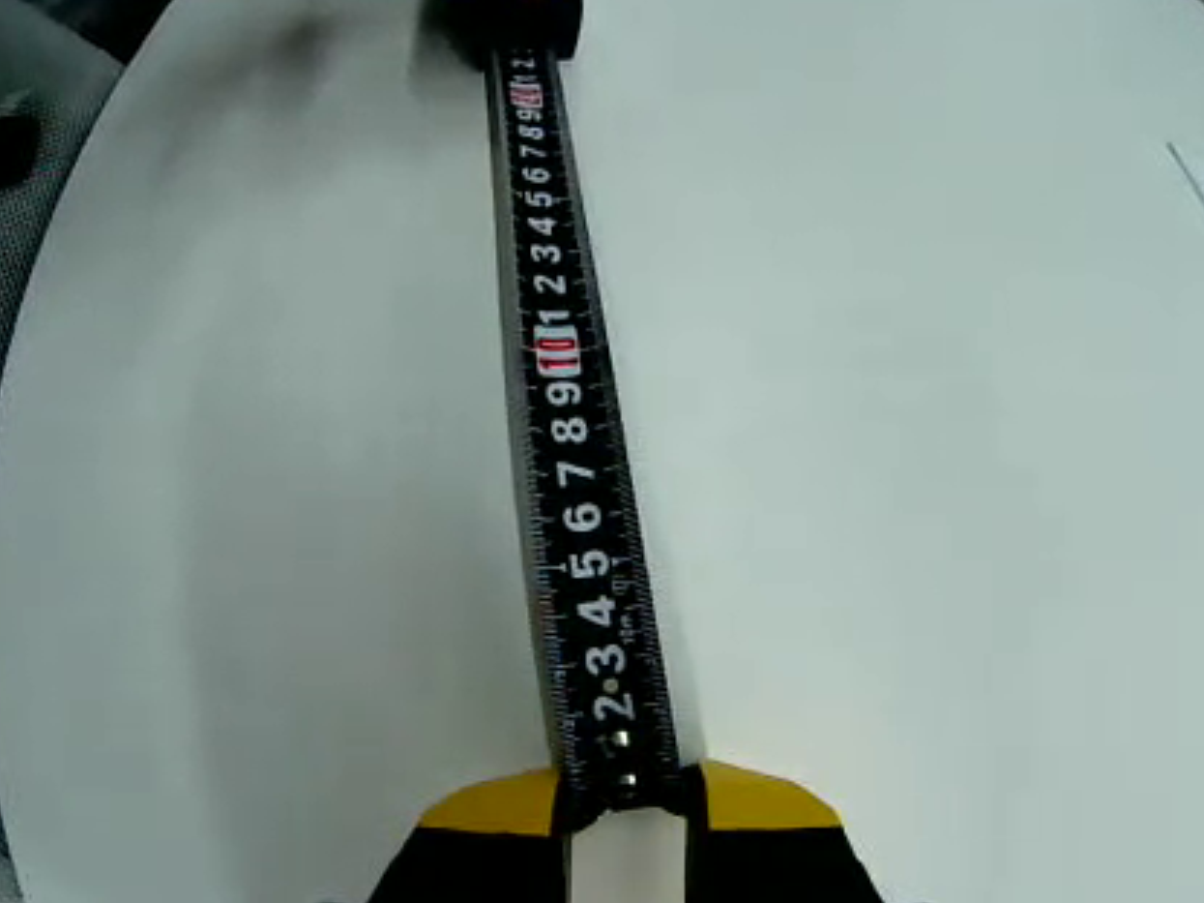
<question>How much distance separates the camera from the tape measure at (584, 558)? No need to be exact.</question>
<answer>0.12 meters</answer>
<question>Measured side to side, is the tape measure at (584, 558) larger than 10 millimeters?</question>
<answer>yep</answer>
